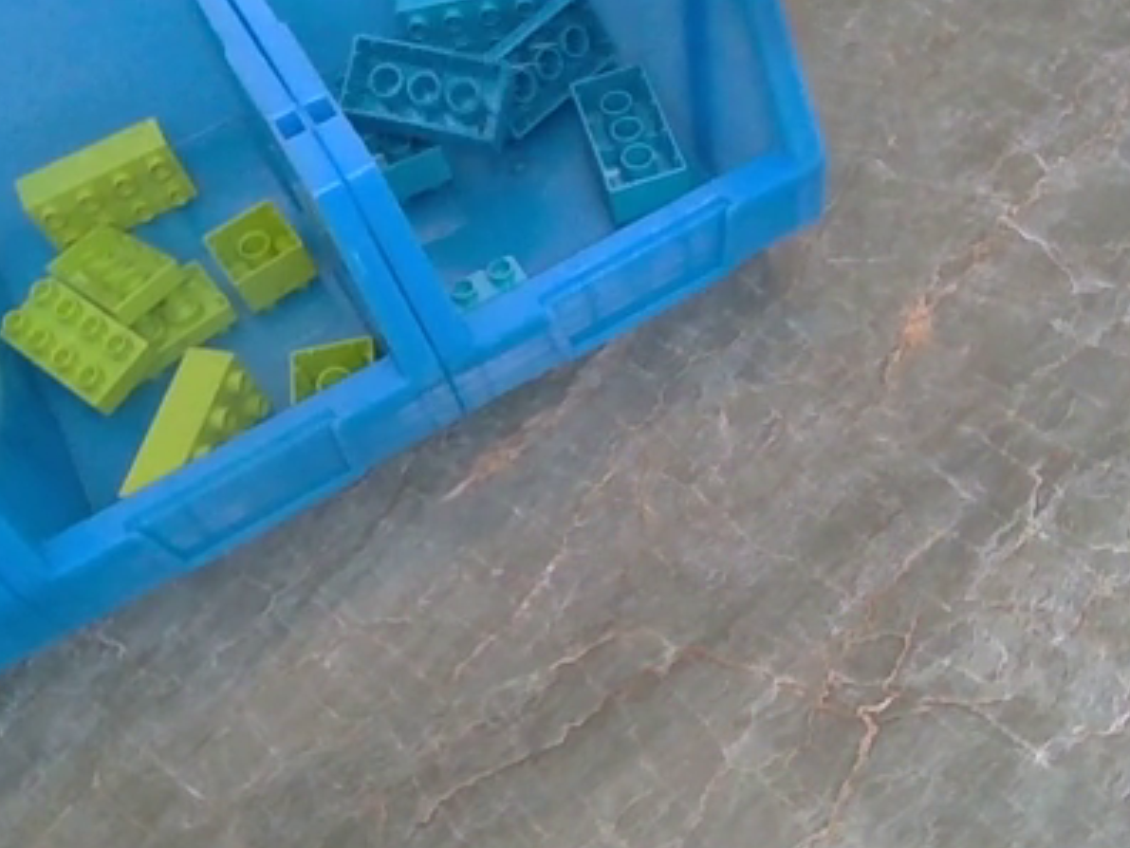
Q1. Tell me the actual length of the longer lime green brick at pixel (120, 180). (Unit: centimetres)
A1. Roughly 6 centimeters

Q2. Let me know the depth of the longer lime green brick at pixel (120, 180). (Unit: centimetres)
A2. Roughly 46 centimeters

